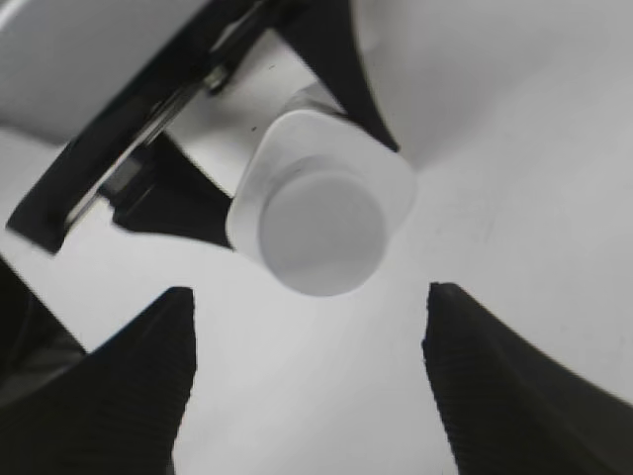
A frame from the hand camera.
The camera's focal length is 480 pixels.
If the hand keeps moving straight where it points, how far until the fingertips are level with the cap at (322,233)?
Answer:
0.029 meters.
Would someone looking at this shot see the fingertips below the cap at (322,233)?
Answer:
Yes.
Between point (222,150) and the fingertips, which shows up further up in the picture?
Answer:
Point (222,150).
